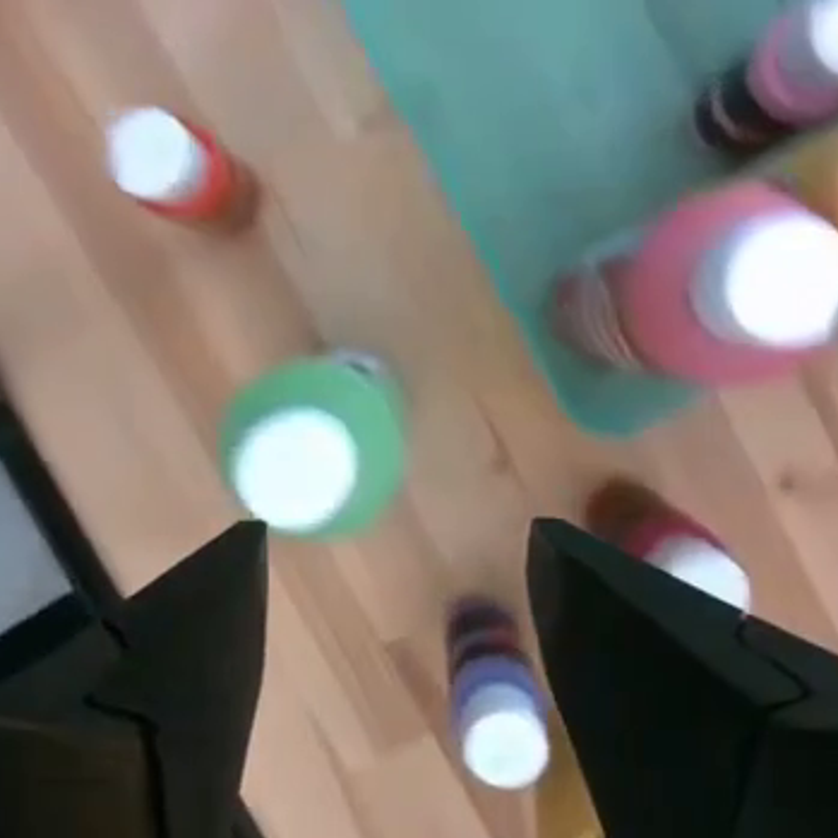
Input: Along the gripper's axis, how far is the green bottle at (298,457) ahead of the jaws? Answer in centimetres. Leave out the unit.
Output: 7.3
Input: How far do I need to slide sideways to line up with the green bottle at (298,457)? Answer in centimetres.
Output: 2.1 left
